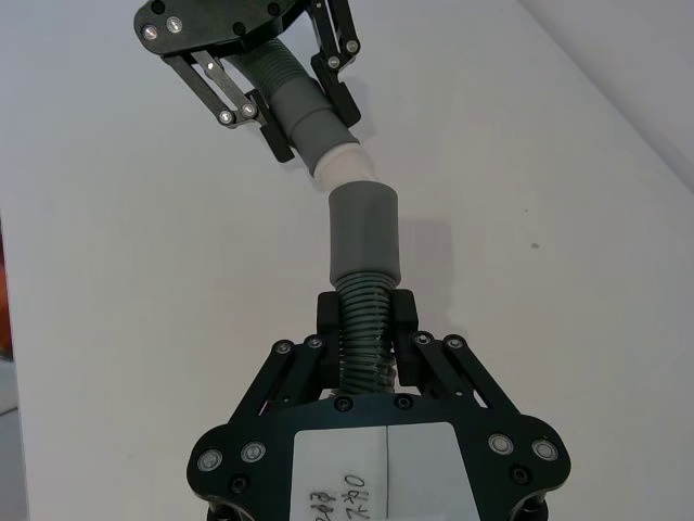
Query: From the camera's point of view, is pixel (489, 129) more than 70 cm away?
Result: no
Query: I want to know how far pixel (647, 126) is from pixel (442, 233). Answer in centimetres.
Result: 22.6 cm
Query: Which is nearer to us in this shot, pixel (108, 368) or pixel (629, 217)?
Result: pixel (108, 368)
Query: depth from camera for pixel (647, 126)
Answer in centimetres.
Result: 37.1 cm
